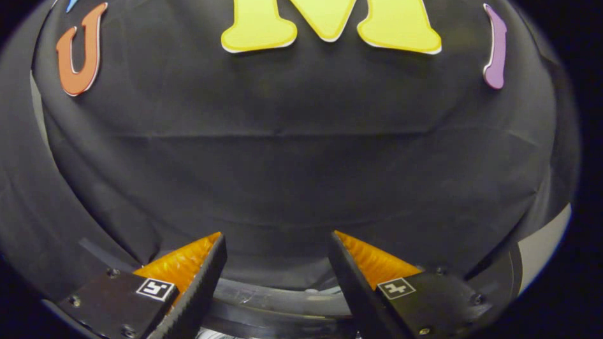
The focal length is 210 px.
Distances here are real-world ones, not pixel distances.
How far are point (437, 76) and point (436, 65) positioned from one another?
2.3cm

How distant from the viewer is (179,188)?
471 millimetres

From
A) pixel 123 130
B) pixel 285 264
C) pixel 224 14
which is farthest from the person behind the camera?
pixel 285 264

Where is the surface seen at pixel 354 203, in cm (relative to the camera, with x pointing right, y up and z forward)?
(12.7, -9.3, 47.1)

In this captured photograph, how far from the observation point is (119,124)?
13.85 inches

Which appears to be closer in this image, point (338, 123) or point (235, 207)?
point (338, 123)

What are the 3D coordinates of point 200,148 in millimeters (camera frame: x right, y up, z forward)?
(-210, 50, 390)

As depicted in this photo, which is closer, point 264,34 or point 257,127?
point 264,34

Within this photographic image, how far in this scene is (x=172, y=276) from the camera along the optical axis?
78 mm

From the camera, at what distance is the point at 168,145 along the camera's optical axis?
38.9 cm

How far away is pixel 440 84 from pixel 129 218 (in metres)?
1.13

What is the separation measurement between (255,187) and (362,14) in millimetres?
450

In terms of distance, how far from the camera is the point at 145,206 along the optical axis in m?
0.55

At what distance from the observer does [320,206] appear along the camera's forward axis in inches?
18.89

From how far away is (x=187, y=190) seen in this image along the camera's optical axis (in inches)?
18.74

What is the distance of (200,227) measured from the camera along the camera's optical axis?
1.906ft

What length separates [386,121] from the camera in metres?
0.34

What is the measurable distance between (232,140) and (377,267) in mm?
352

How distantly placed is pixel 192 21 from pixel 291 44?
0.19 m

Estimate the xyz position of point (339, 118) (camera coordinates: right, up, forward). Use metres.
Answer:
(0.067, 0.101, 0.343)

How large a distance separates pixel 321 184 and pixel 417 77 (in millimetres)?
314

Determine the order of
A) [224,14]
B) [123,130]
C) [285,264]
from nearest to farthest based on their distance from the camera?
1. [224,14]
2. [123,130]
3. [285,264]

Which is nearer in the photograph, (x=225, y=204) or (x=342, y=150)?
(x=342, y=150)
